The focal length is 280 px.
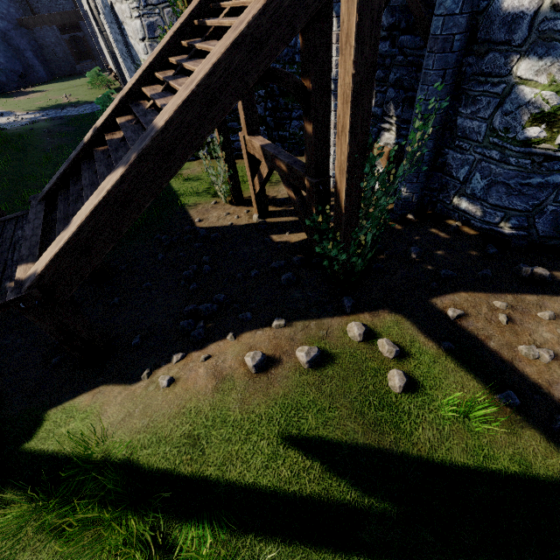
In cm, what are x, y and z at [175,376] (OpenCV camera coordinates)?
(-153, 141, 409)

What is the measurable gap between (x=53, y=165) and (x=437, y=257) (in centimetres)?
1755

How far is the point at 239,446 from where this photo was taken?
10.8 feet

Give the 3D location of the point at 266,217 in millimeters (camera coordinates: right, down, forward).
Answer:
(-434, -2000, 8953)

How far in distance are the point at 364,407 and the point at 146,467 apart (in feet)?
9.02

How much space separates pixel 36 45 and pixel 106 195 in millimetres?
49929

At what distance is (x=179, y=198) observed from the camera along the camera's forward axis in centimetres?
1073

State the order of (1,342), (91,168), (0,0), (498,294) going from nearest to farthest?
1. (498,294)
2. (91,168)
3. (1,342)
4. (0,0)

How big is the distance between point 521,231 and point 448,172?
1.93 meters

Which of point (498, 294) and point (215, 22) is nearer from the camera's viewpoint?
point (215, 22)

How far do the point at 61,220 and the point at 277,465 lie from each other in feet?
17.3

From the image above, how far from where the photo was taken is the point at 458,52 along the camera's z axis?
4.94 m

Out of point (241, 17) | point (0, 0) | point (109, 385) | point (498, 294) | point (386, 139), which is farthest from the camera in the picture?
point (0, 0)

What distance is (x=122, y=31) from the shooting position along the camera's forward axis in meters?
13.0

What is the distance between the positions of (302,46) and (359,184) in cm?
210

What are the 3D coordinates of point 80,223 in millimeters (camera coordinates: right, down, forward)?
(-2636, -744, 3691)

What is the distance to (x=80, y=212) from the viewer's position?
3.84 metres

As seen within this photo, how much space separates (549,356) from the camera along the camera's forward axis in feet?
13.1

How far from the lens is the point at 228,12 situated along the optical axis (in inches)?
188

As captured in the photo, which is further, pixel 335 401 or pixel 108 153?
pixel 108 153

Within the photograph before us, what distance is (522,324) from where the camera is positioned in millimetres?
4461

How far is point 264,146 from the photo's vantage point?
21.5 feet
